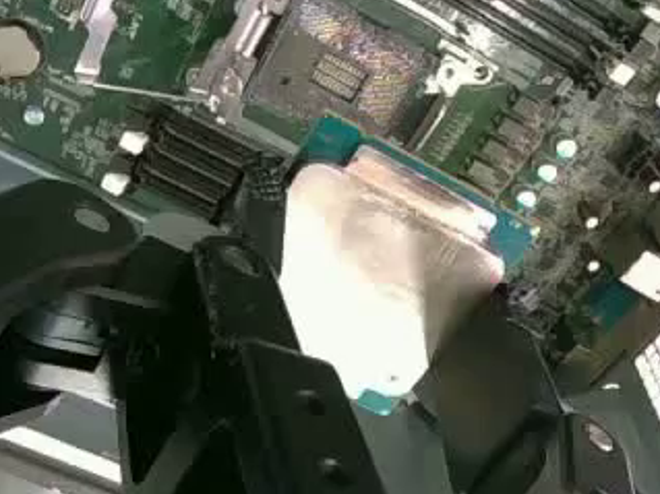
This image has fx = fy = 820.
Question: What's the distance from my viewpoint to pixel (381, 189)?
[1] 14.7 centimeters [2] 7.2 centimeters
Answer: [1] 14.7 centimeters

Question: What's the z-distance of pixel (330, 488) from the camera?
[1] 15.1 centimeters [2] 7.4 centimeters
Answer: [2] 7.4 centimeters

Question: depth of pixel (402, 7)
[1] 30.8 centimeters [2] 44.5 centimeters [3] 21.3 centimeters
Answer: [1] 30.8 centimeters

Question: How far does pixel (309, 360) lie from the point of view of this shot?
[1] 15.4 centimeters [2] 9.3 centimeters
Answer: [2] 9.3 centimeters

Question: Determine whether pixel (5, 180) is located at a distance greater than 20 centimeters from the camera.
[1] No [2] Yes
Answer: [2] Yes

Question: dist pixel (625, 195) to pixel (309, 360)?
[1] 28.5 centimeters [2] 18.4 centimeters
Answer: [1] 28.5 centimeters

